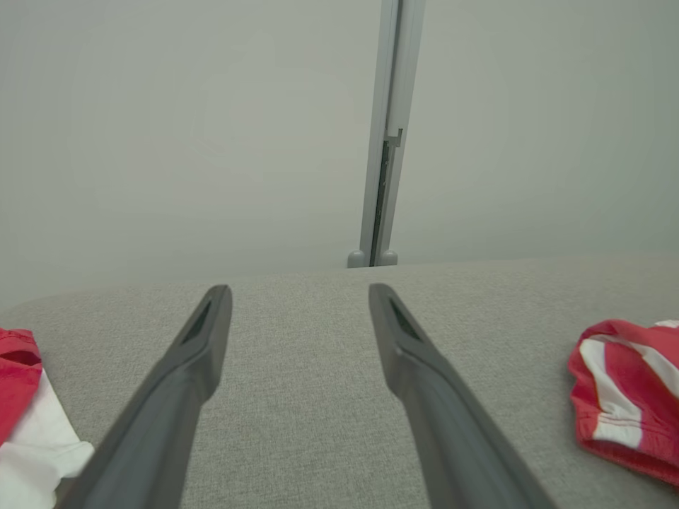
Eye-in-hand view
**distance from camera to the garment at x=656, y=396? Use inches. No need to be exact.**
9

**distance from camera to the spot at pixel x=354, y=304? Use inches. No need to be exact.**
15

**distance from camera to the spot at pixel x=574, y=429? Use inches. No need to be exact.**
10

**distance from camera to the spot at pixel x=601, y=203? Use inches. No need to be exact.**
35

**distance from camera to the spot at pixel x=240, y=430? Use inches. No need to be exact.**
9

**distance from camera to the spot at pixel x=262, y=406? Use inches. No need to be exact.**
10

